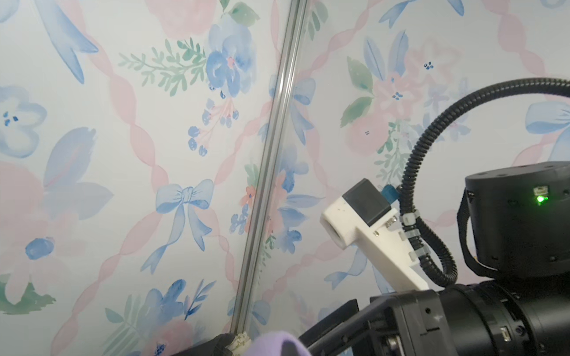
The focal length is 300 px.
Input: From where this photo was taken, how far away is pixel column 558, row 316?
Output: Approximately 181 millimeters
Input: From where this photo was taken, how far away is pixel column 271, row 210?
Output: Approximately 789 millimeters
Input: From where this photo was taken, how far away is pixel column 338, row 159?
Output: Approximately 702 millimeters
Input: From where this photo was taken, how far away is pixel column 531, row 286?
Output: Approximately 193 millimeters
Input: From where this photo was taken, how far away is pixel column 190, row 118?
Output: Approximately 539 millimeters
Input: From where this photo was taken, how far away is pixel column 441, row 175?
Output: Approximately 598 millimeters
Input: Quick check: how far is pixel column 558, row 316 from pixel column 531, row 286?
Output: Approximately 19 millimeters
